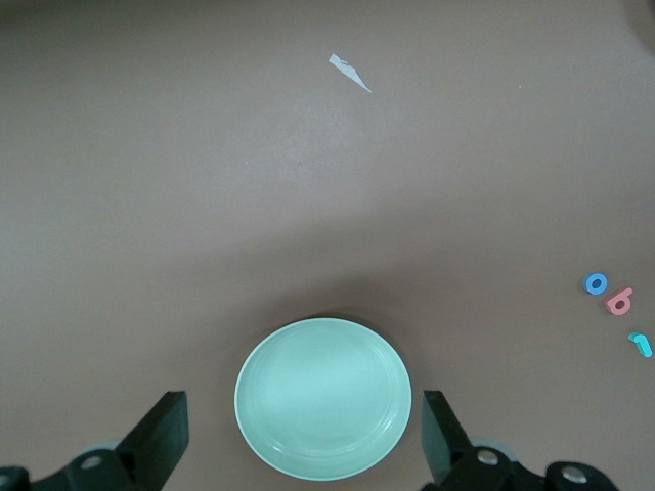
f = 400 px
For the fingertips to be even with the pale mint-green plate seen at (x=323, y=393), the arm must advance 286 millimeters.
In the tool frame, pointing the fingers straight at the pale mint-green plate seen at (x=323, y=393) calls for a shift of 2 millimeters right and 130 millimeters down.
